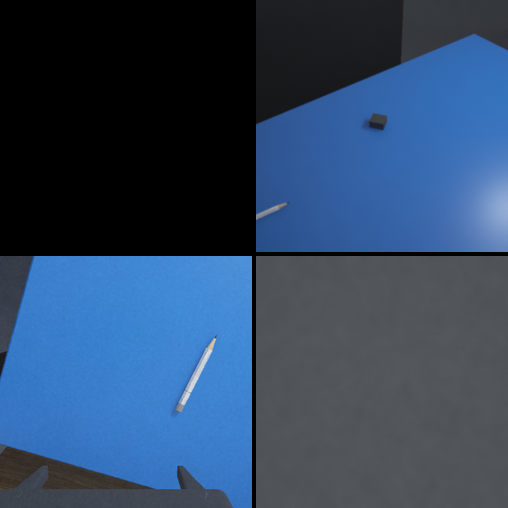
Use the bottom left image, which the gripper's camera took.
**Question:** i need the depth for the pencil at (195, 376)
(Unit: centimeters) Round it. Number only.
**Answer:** 38

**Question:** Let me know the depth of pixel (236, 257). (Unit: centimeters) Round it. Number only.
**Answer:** 37

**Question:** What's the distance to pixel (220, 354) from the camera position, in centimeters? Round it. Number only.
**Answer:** 39

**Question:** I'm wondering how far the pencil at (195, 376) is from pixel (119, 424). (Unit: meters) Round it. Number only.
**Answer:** 0.11

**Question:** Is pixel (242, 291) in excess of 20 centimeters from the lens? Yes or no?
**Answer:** Yes.

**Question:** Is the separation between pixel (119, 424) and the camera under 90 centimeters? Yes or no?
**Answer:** Yes.

